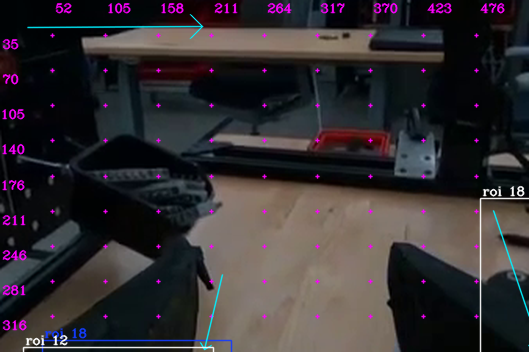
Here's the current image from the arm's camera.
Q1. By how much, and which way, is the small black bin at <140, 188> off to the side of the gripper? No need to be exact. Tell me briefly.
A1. Maybe 106 millimeters left.

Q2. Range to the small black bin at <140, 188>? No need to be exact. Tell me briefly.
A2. Approximately 446 millimeters.

